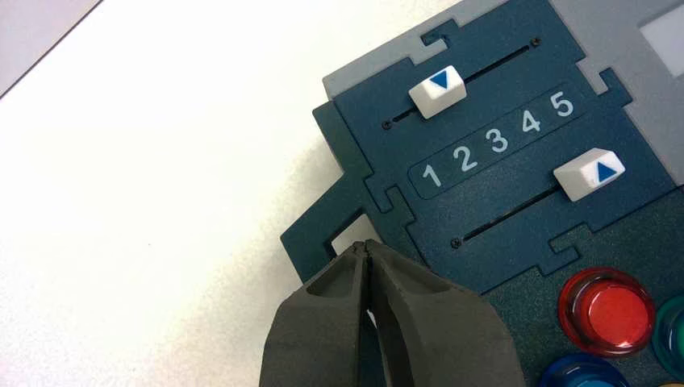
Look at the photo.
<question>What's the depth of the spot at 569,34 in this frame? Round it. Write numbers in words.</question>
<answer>fifteen centimetres</answer>
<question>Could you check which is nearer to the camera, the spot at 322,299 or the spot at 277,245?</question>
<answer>the spot at 322,299</answer>
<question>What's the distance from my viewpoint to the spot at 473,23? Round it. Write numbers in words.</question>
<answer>fifteen centimetres</answer>
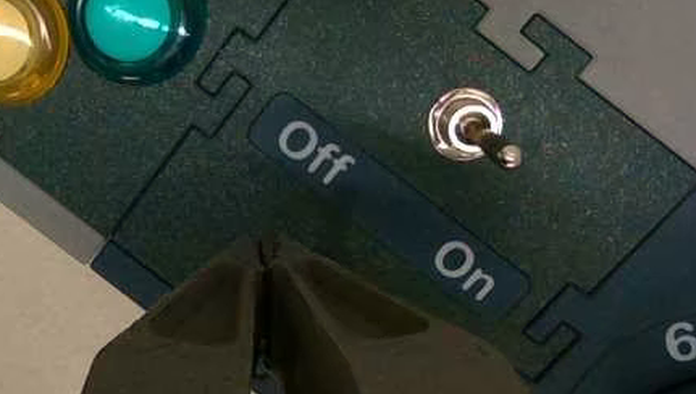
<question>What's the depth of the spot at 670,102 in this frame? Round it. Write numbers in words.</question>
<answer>seventeen centimetres</answer>
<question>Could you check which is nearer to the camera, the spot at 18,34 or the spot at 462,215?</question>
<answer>the spot at 18,34</answer>
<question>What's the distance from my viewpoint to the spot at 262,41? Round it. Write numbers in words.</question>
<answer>sixteen centimetres</answer>
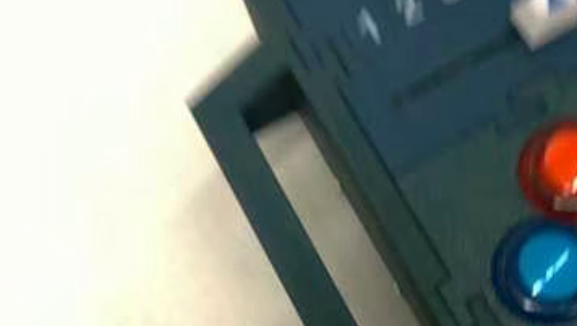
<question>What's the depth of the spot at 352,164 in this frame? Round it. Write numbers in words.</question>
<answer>twenty-three centimetres</answer>
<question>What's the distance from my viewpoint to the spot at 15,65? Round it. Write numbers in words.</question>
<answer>thirty-six centimetres</answer>
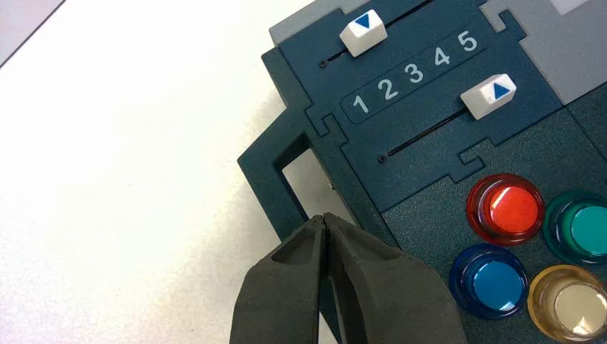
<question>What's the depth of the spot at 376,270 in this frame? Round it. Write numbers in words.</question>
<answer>eight centimetres</answer>
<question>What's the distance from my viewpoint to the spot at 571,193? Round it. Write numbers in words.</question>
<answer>fourteen centimetres</answer>
